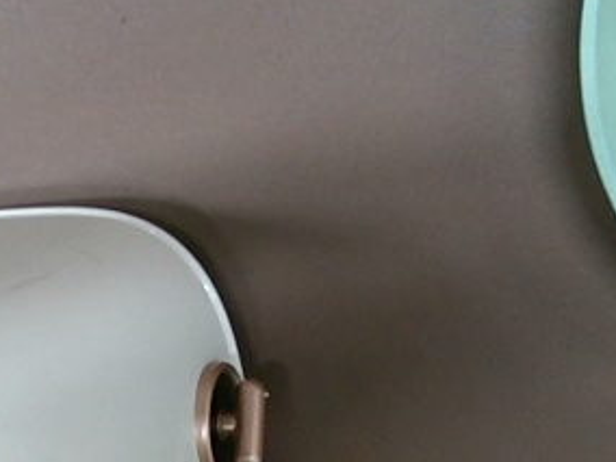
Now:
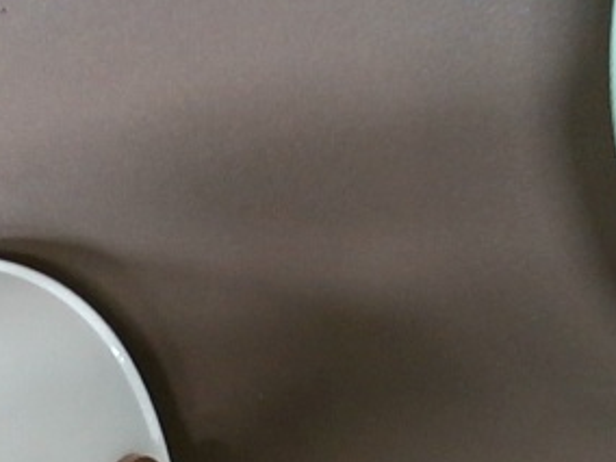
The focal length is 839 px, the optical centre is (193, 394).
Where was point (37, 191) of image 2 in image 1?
[143, 160]
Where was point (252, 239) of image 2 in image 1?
[312, 197]
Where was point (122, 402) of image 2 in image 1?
[210, 322]
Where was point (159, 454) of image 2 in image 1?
[235, 362]
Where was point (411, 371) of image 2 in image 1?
[434, 301]
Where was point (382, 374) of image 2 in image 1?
[412, 303]
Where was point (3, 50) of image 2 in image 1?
[121, 50]
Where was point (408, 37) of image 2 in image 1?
[435, 42]
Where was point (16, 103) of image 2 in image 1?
[129, 91]
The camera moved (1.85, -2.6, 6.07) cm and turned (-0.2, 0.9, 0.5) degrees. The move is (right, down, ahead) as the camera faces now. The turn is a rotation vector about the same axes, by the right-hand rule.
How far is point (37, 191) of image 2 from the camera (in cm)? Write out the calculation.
Match in image 1: (143, 160)
Lens distortion: small
With the camera's turn undone = (143, 160) rotated by (0.2, -0.9, -0.5) degrees = (128, 157)
Shift in x = 128 - 37 = 91 px
Pixels from centre = 128 - 193 = -65 px
Depth = (focal length * move right - pixels from centre * move ahead) / shift = (839 * 1.85 - (-65) * 6.07) / 91 = (1552.15 - (-394.55)) / 91 = 1946.7 / 91 = 21.4 cm
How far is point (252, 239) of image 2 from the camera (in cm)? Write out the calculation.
Match in image 1: (312, 197)
Lens distortion: small
With the camera's turn undone = (312, 197) rotated by (0.2, -0.9, -0.5) degrees = (297, 193)
Shift in y = 193 - 239 = -46 px
Pixels from centre = 193 - 394 = -201 px
Depth = (focal length * move down - pixels from centre * move ahead) / shift = (839 * (-2.6) - (-201) * 6.07) / (-46) = (-2181.4 - (-1220.07)) / (-46) = -961.33 / (-46) = 20.9 cm
